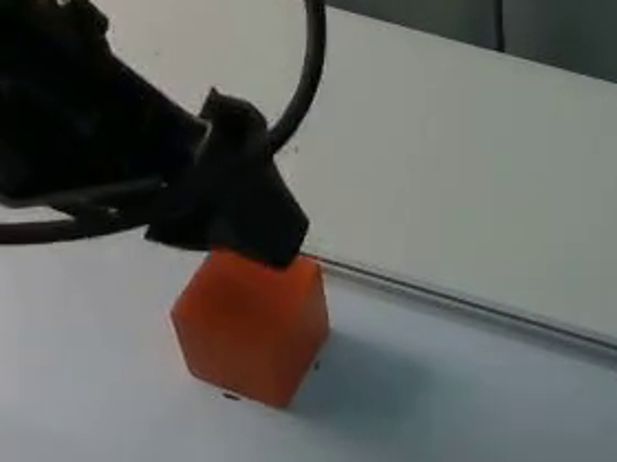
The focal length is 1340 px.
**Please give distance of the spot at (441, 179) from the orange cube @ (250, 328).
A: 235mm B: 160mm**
B

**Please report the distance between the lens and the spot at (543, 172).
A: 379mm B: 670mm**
B

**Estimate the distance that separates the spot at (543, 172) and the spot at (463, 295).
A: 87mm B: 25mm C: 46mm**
A

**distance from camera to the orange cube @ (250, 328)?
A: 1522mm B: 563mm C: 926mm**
B

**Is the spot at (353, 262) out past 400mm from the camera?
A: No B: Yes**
B

